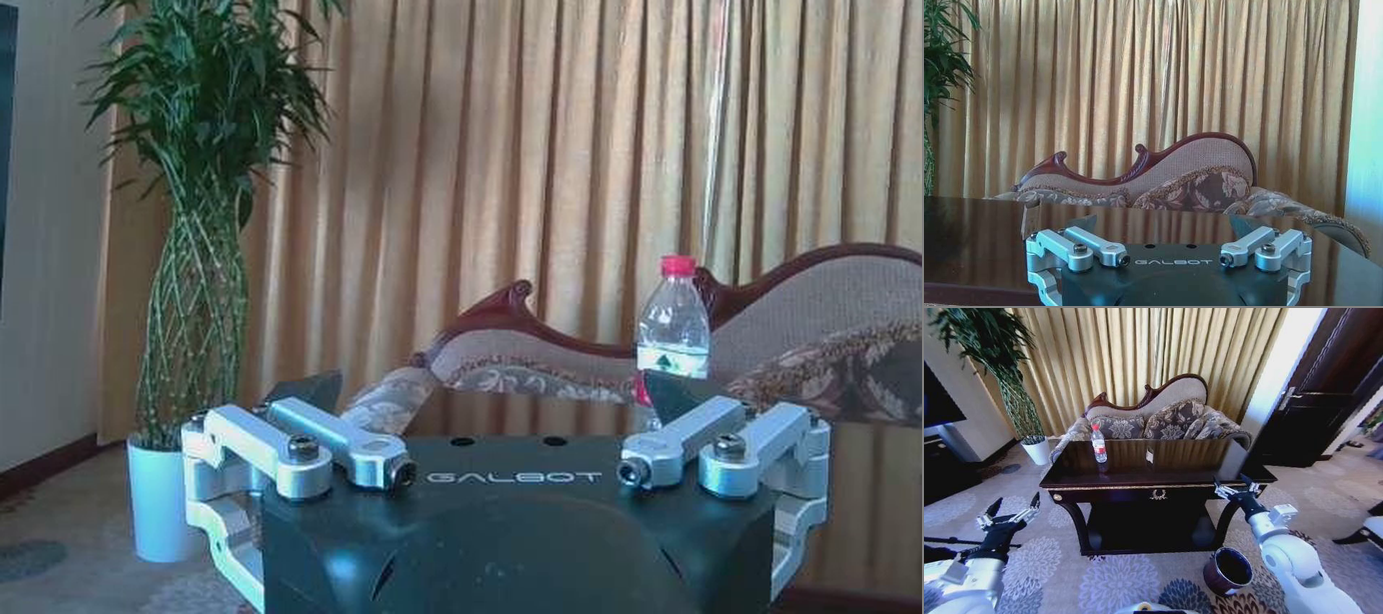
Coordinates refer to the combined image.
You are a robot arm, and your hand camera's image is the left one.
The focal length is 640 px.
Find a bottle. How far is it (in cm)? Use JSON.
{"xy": [674, 332], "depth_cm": 60.3}
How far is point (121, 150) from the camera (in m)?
2.661
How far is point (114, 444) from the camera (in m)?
2.710
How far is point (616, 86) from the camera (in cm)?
252.8
